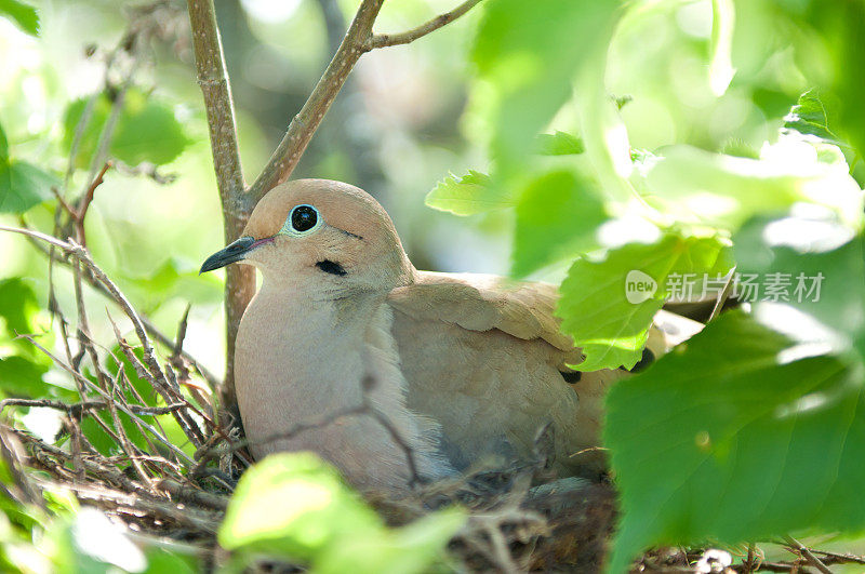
Camera-to-mourning dove located at (396, 348) range? (in cm) Answer: 53.0
From this vantage point, how far off is the dry stick located at (146, 346)? (in cm) Answer: 49.1
Let me know whether the mourning dove located at (396, 348) exceeds 4.3 centimeters in width. Yes or no? Answer: yes
